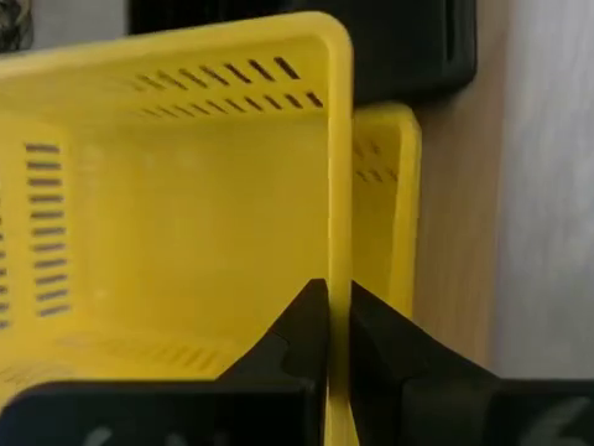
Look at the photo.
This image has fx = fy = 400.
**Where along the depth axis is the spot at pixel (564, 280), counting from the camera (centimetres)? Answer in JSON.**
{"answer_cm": 19.0}

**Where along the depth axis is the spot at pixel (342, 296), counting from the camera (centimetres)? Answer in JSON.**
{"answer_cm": 8.9}

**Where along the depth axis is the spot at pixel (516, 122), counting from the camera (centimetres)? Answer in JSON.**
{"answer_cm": 20.2}

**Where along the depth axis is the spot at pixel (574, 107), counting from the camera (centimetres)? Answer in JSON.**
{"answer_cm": 18.9}

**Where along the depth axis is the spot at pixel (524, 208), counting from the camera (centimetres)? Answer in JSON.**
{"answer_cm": 20.0}

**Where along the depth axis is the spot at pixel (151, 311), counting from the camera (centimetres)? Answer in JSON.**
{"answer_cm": 19.5}

